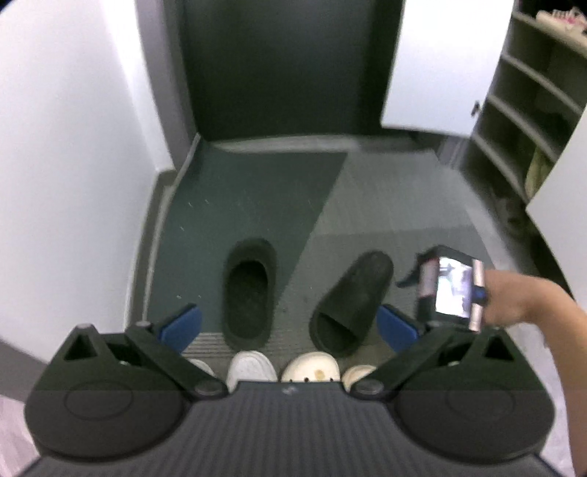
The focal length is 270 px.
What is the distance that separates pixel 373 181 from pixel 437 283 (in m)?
0.699

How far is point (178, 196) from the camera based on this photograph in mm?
810

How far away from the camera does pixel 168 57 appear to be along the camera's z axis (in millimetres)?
558

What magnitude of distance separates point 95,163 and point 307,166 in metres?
0.657

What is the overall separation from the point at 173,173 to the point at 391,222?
0.703 metres

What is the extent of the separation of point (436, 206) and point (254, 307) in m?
0.663

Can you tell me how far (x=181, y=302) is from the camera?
0.608 meters

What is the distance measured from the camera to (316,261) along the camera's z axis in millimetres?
689

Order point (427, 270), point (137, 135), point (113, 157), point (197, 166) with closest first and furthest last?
point (427, 270) < point (113, 157) < point (137, 135) < point (197, 166)

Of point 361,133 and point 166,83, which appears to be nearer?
point 166,83

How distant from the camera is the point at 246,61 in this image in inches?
31.00

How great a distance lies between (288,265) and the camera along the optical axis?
68.1 centimetres

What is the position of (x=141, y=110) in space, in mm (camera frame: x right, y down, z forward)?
(-436, -373, 642)

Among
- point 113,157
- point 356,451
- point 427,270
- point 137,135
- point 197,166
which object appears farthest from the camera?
point 197,166

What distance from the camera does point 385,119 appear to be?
0.796m

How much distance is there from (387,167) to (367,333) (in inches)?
24.12

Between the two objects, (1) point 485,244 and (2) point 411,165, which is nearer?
(1) point 485,244

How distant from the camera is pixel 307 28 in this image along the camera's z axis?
0.705 metres

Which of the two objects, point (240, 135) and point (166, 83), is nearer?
point (166, 83)

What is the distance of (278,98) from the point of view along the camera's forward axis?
91.0 centimetres

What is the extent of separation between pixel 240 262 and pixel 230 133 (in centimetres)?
62.2

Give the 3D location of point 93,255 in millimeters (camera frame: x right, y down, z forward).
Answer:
(-394, 31, 440)

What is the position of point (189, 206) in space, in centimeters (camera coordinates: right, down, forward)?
(-30.9, -10.0, 78.5)
